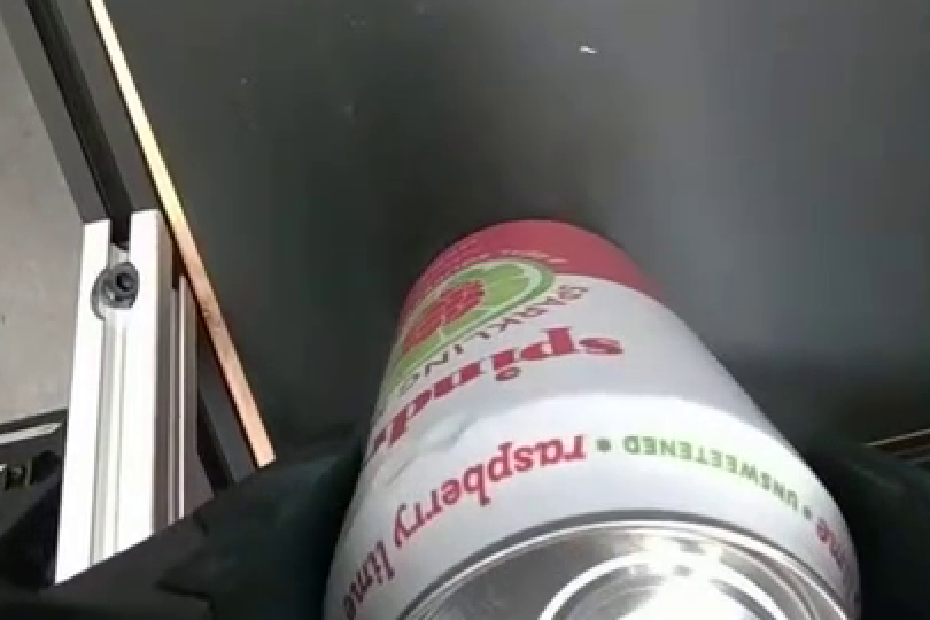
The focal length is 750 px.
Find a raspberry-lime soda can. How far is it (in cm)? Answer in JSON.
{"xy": [593, 570], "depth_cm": 7.7}
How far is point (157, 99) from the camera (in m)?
0.175
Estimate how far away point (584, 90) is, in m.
0.181
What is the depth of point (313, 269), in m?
0.189
